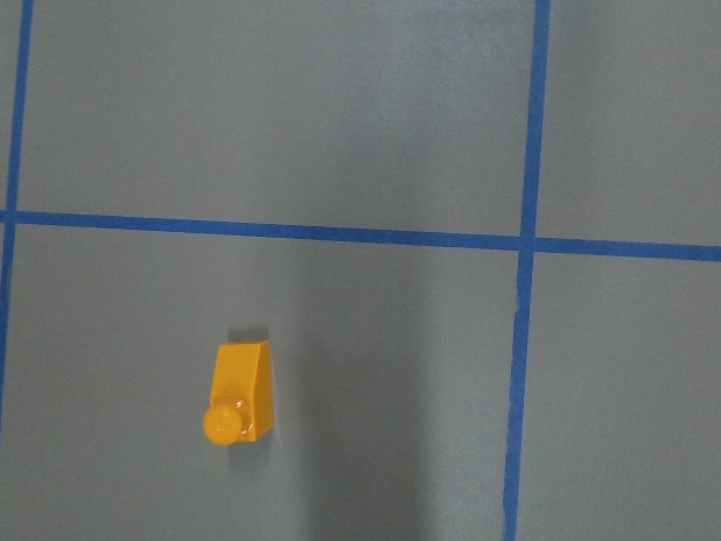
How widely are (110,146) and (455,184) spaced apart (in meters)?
0.264

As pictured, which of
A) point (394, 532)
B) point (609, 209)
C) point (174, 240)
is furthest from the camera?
point (174, 240)

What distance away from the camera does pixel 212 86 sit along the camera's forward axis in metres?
0.401

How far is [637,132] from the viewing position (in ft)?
1.159

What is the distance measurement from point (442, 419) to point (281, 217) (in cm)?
18.3

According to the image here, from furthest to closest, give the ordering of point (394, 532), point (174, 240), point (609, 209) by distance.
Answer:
point (174, 240)
point (394, 532)
point (609, 209)

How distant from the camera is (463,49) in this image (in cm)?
37.1

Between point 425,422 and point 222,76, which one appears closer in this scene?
point 425,422

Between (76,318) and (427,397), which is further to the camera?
(76,318)

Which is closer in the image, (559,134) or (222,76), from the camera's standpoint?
(559,134)

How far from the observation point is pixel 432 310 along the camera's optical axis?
0.375m

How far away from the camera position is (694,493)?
34.8 centimetres

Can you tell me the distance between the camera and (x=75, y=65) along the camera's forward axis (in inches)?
16.52

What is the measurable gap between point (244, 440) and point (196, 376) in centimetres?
7.2

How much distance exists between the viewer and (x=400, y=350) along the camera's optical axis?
14.91 inches

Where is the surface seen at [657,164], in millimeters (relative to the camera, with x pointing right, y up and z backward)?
(195, 69, -352)

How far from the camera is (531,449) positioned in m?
0.365

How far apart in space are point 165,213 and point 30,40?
181 millimetres

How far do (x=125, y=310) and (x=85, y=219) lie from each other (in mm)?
77

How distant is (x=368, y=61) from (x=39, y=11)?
269 mm

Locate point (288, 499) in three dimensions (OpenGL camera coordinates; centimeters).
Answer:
(-5.2, -16.6, -39.2)

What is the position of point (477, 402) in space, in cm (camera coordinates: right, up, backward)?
(8.1, -9.1, -37.0)

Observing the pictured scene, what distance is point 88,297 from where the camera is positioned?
417 mm
